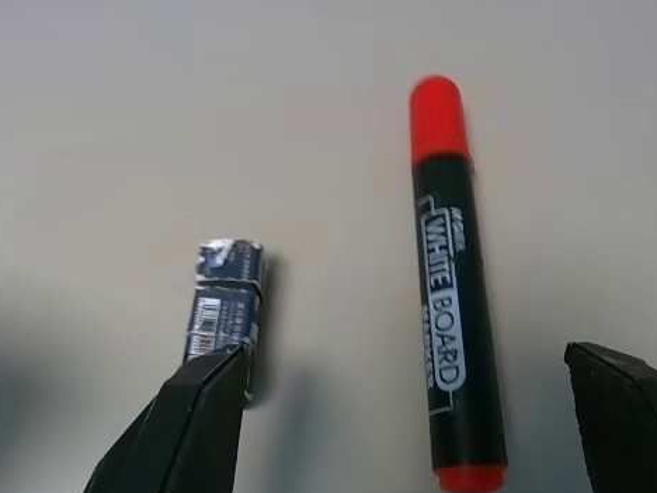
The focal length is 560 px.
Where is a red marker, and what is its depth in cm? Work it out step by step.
Position in the image: (462, 382)
Endpoints: (421, 289), (483, 282)
Apparent span = √((483 − 421)² + (289 − 282)²) = 62 px
Physical span ≈ 1.7 cm
Distance from the camera = focal length × physical span ÷ apparent span = 560 × 1.7 ÷ 62 = 15.4 cm
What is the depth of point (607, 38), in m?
0.188
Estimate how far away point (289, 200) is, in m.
0.169
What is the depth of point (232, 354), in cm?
11.5
